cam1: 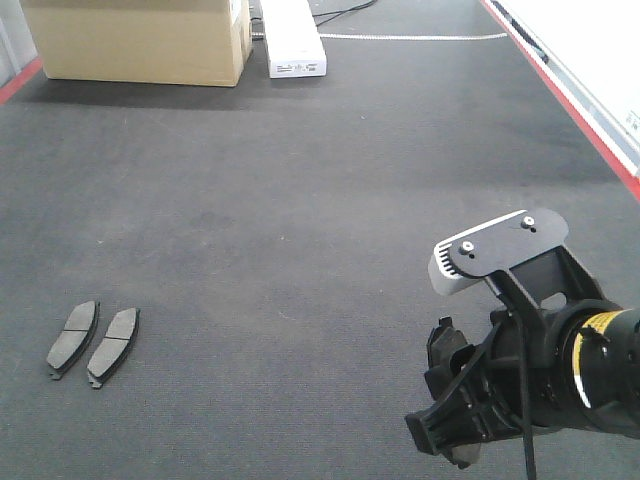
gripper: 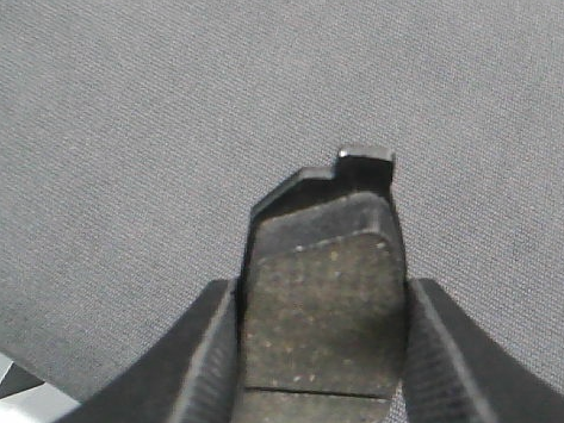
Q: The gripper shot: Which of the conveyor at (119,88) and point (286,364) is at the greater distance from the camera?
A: The conveyor at (119,88)
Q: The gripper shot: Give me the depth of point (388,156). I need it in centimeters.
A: 11cm
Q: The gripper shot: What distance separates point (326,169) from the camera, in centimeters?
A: 12cm
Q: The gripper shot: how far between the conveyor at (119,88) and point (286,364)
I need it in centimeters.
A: 27cm
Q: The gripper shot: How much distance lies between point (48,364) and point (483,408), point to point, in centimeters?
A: 30cm
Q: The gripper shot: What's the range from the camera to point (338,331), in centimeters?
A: 12cm
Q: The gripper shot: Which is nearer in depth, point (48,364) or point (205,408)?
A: Point (205,408)
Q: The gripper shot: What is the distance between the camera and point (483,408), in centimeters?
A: 8cm
